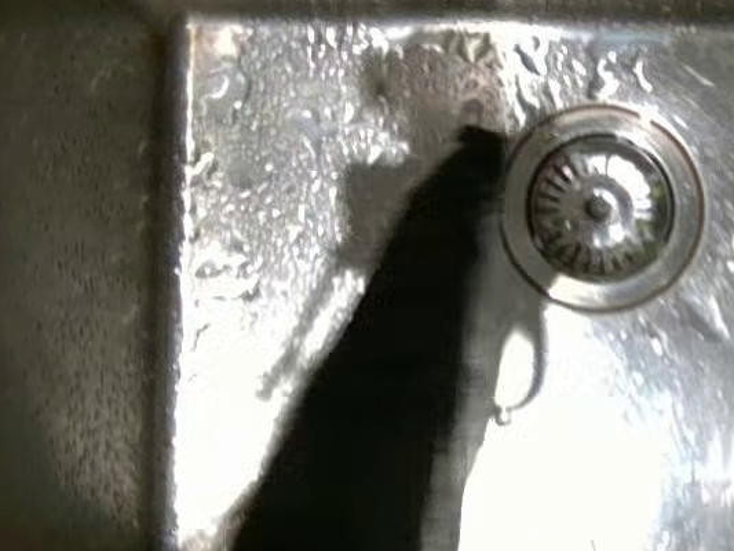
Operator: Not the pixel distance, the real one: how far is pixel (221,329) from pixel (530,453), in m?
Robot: They're about 0.183m apart.
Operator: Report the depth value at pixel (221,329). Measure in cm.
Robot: 51.3cm from the camera.
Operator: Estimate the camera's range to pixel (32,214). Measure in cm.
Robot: Depth: 38.9cm.
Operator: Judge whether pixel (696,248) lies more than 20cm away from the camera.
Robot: Yep.
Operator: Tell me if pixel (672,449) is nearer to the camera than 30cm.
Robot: Nope.
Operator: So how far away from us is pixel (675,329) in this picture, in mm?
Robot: Approximately 483mm.
